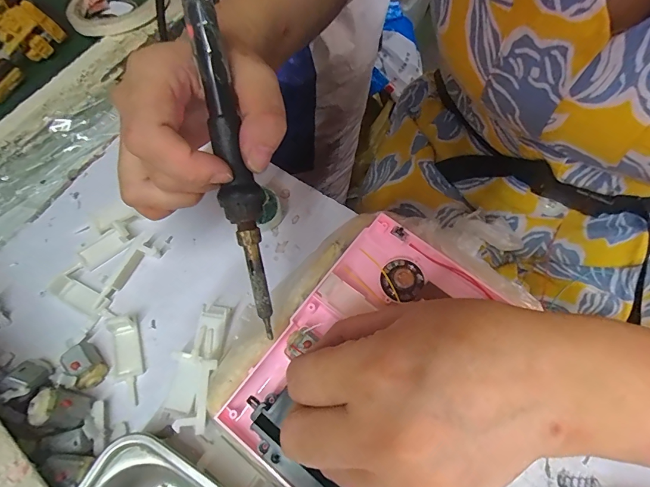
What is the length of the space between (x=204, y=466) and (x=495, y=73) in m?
0.292

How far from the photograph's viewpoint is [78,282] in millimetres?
288

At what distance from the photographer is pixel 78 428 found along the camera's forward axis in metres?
0.236

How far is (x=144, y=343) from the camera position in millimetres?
272

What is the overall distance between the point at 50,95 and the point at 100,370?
24.7 cm

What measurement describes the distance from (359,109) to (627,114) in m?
0.555

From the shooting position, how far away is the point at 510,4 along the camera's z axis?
0.651 feet

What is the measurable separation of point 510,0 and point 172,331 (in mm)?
288

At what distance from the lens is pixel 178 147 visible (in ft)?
0.555

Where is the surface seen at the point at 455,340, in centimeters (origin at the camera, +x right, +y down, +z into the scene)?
(5.0, 3.7, 14.8)

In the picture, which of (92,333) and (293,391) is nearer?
(293,391)

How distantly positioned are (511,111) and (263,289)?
0.189 meters

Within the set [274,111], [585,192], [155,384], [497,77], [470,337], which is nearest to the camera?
[470,337]

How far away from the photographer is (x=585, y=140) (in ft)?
0.740

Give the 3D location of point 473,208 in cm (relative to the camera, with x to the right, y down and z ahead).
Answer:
(14.5, -3.4, 37.5)

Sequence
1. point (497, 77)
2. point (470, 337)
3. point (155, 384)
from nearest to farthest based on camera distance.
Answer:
point (470, 337) → point (497, 77) → point (155, 384)

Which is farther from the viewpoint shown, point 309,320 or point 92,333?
point 92,333

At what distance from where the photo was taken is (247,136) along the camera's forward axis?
0.188m

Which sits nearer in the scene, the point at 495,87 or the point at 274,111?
the point at 274,111

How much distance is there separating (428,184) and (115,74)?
31.4 centimetres

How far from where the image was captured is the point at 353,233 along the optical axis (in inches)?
10.20

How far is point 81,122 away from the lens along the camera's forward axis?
329 mm

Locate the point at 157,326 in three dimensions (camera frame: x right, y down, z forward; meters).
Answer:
(-0.119, 0.059, 0.277)
